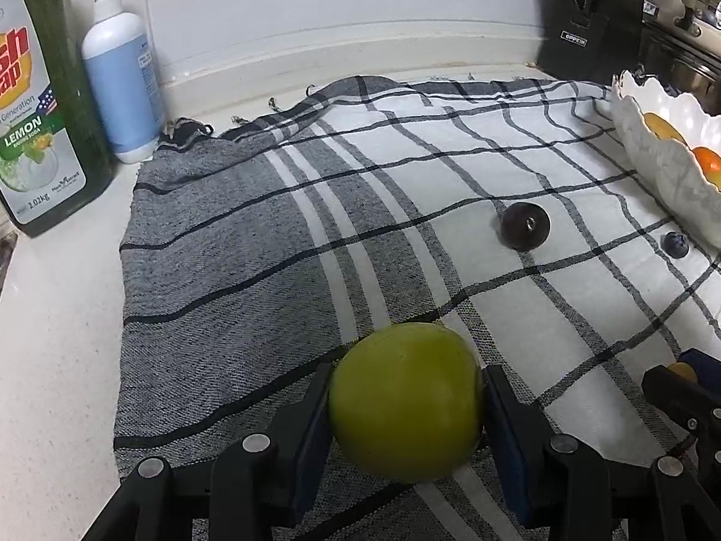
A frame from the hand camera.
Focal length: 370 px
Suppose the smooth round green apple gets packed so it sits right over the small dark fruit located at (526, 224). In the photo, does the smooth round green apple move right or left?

right

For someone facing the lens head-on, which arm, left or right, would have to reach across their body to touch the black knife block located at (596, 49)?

right

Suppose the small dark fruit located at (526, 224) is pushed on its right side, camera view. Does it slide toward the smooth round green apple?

yes

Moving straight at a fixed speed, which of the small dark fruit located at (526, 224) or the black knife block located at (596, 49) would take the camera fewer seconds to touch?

the small dark fruit

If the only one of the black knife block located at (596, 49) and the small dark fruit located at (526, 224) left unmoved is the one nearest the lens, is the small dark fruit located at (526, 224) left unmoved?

yes

